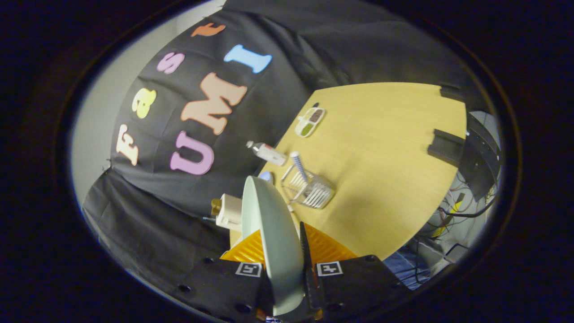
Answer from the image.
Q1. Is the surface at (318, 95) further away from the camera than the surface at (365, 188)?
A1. Yes.

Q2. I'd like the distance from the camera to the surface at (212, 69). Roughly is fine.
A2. 60cm.

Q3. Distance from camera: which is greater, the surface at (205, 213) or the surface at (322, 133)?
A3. The surface at (205, 213).

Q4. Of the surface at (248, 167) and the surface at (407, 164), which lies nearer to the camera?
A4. The surface at (407, 164).

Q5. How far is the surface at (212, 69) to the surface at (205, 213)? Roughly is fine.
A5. 122cm.

